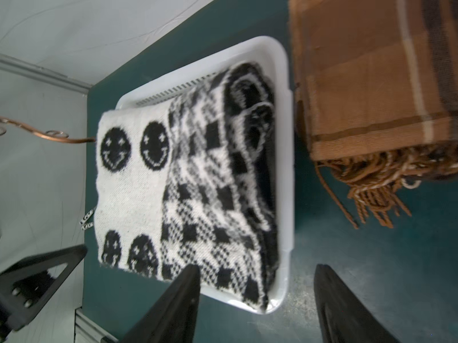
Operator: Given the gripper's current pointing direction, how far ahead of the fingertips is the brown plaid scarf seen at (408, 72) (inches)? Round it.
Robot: 6 inches
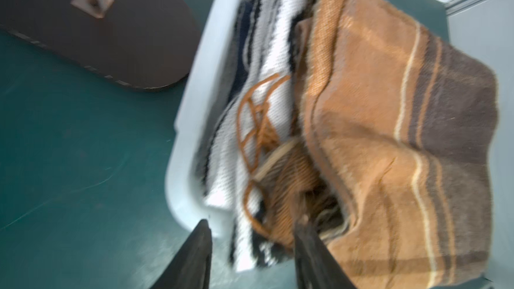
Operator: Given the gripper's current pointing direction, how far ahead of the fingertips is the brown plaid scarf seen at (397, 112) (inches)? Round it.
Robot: 4 inches
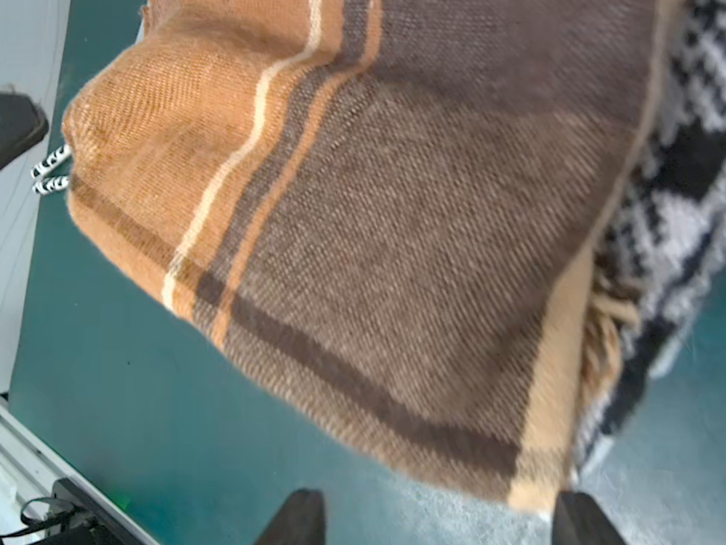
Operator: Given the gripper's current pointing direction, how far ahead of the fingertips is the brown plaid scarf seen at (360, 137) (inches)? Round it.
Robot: 4 inches
